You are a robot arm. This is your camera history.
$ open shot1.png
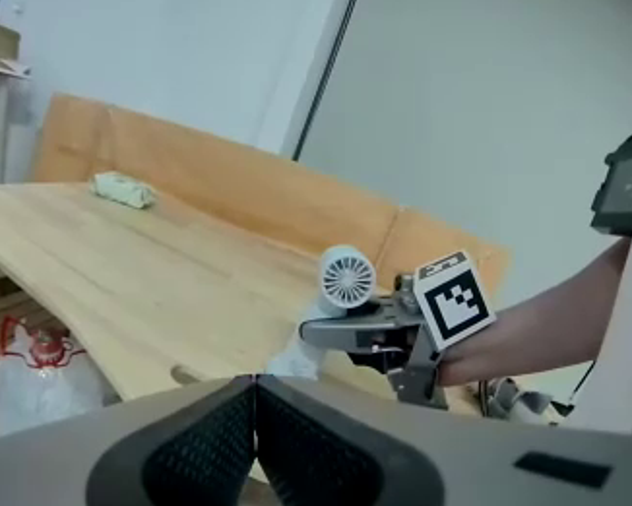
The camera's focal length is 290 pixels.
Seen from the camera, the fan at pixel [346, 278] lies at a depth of 31 cm.
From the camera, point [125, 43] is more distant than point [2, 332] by 57 cm.
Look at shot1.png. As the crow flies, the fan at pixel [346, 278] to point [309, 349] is 9 cm.
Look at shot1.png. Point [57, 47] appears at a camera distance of 95 cm.
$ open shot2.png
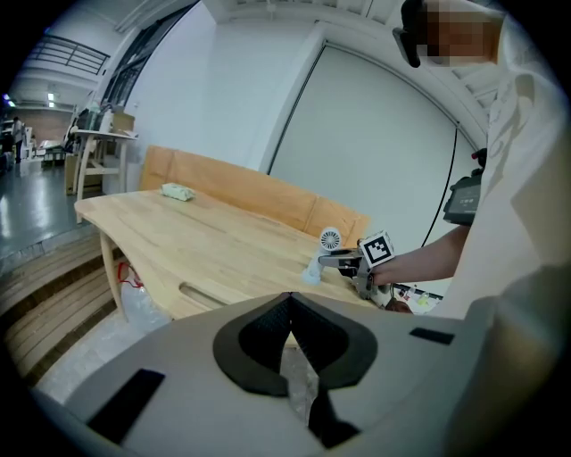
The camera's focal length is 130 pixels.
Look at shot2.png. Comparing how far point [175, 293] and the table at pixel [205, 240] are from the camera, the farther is the table at pixel [205, 240].
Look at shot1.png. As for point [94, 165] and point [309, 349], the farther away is point [94, 165].
